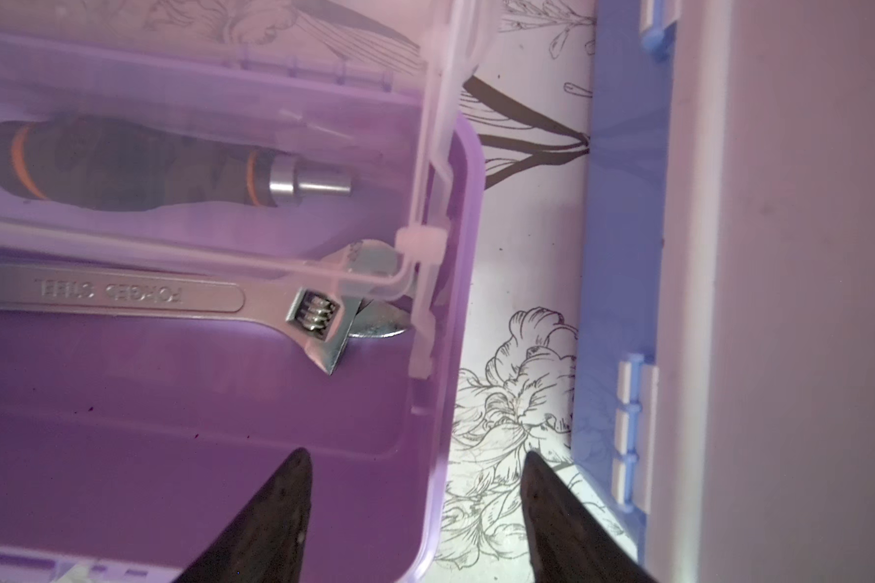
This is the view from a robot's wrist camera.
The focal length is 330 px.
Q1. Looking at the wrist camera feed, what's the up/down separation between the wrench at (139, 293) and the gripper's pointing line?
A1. Up 0.6 centimetres

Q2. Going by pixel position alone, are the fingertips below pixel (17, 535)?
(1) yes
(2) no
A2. 2

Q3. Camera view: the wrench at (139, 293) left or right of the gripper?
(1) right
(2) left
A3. 2

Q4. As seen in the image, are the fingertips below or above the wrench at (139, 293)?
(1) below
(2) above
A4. 1

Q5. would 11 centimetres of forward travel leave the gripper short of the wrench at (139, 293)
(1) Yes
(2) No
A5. 2

